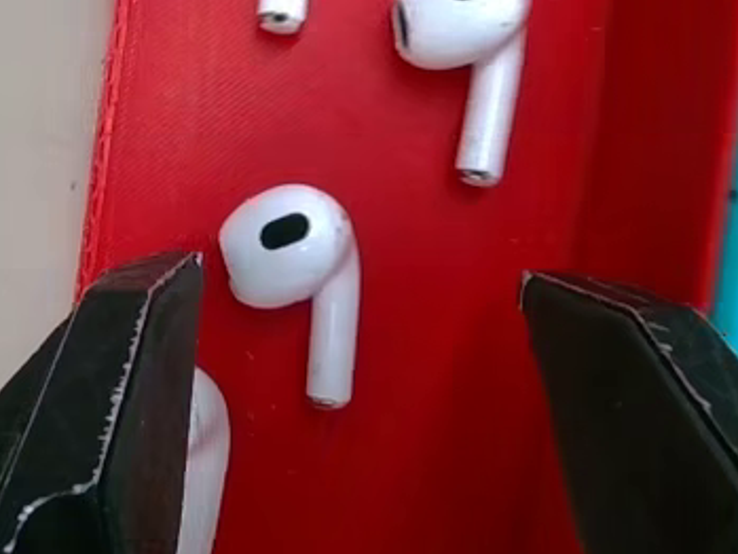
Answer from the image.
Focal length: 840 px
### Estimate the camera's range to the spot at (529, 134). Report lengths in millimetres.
119 millimetres

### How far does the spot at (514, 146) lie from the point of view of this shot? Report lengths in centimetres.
11.9 centimetres

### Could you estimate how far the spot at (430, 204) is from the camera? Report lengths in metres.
0.117 metres

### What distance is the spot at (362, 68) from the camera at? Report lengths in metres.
0.113 metres

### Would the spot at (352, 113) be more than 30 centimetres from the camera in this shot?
No

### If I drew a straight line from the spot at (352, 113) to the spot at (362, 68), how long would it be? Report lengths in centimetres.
0.6 centimetres

